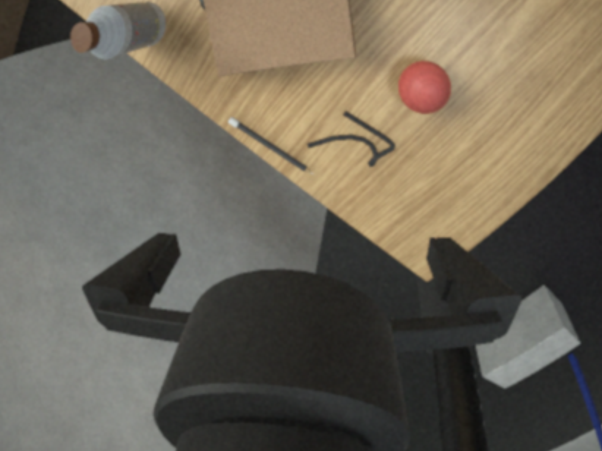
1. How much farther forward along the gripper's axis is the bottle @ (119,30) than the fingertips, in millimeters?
around 211 mm
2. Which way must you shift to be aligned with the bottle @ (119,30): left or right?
left
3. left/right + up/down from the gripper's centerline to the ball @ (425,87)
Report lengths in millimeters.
right 106 mm / up 29 mm
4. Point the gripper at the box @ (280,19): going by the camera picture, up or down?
up
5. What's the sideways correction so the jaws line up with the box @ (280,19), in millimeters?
left 36 mm
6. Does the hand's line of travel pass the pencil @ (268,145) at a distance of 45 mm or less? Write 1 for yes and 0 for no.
0
